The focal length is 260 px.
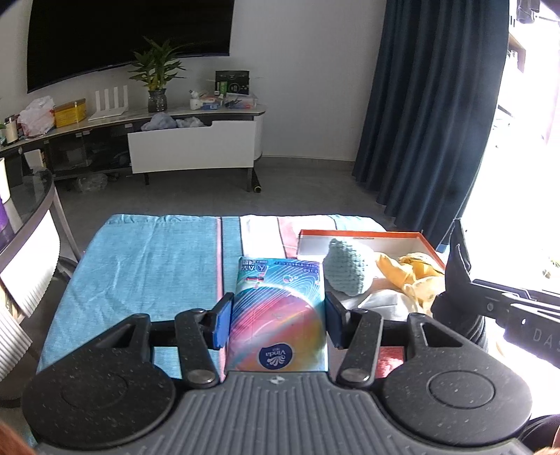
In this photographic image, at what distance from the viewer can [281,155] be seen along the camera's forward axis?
1641mm

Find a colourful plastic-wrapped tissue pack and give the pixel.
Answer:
[280, 312]

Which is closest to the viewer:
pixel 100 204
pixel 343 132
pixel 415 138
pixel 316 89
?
pixel 415 138

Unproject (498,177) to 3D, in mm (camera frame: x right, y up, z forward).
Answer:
(1189, 334, 1008)

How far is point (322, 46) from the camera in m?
1.215

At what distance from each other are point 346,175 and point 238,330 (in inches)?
66.82

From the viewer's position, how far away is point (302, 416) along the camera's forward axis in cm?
4.7

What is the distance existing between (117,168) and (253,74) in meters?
0.912

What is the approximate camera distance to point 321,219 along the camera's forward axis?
497 mm

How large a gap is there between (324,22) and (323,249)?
1479 millimetres

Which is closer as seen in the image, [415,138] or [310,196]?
[415,138]

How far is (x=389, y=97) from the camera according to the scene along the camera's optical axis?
1.201m

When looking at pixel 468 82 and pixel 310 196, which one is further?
pixel 310 196

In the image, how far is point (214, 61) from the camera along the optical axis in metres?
1.177

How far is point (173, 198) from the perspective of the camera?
1265 mm

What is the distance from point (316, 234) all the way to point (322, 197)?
1072mm

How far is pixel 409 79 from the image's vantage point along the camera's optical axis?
1.068 m

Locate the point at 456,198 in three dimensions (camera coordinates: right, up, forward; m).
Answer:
(0.711, 0.163, 0.862)
